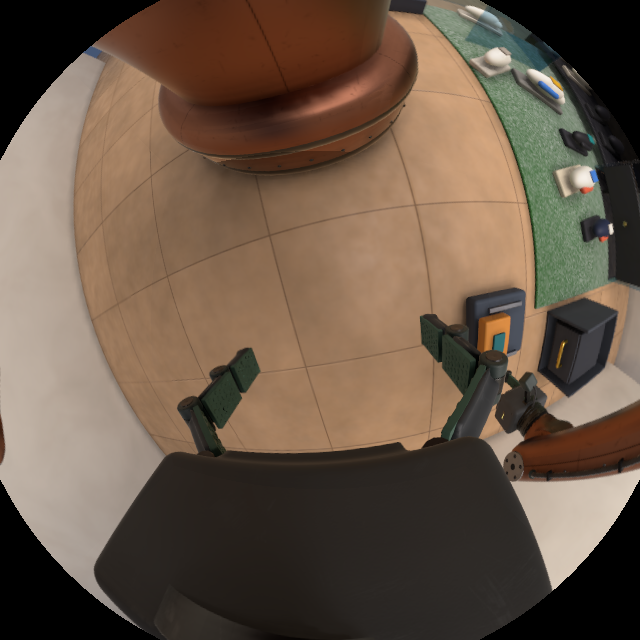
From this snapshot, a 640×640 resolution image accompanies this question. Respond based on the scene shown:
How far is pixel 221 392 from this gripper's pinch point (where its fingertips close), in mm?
92

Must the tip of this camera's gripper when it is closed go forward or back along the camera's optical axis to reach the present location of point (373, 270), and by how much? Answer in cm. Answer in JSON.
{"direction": "forward", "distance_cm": 26.5}

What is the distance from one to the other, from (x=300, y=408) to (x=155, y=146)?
91.0 centimetres

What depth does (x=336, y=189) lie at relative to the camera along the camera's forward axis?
387 mm

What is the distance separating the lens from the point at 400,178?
363 millimetres

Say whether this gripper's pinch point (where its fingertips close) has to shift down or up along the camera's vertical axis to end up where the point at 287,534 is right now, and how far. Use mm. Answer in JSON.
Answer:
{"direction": "down", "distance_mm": 17}

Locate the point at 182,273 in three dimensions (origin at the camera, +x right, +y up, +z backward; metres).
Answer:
(-0.359, 0.121, -0.475)

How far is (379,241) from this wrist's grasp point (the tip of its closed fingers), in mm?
325

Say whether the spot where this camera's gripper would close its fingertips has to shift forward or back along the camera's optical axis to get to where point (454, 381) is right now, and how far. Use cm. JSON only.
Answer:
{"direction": "back", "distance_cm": 6.4}

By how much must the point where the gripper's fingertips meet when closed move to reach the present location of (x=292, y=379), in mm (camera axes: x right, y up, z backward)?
(-83, -132, -367)

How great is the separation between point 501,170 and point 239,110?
59.0cm

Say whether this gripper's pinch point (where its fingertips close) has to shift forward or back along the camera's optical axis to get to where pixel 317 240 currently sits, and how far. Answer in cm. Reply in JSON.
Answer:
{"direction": "forward", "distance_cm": 25.6}

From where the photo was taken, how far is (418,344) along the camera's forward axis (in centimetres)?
47.4

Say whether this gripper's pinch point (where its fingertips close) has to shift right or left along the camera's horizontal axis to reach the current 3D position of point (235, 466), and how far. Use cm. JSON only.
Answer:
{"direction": "left", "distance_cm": 3.3}

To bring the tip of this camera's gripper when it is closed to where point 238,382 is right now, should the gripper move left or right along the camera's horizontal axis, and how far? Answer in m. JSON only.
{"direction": "left", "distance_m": 0.073}

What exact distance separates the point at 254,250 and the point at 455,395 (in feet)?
2.149

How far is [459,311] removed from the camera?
438 millimetres

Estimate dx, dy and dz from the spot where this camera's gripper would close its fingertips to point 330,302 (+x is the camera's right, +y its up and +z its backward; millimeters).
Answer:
(11, 59, -295)

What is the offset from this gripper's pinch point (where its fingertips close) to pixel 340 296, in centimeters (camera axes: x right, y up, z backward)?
(3.2, 7.1, -28.9)

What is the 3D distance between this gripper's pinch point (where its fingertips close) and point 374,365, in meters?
0.365
